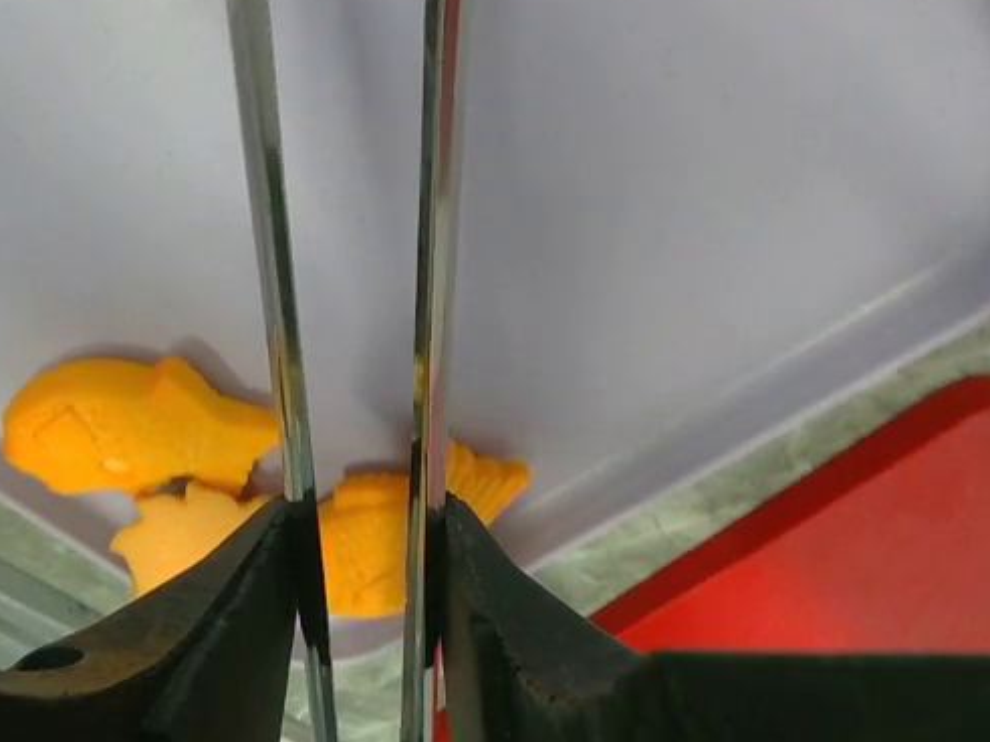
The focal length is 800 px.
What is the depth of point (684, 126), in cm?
14.3
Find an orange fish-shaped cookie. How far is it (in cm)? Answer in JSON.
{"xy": [95, 422], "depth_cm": 16.9}
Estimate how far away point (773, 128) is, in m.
0.142
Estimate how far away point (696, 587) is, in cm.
20.9
